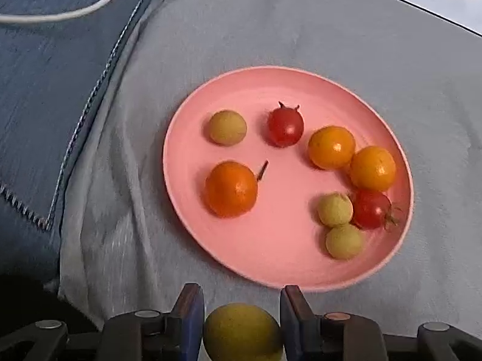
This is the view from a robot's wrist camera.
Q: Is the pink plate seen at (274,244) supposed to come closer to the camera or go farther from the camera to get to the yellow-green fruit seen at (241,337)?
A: closer
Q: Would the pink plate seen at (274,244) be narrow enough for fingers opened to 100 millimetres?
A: no
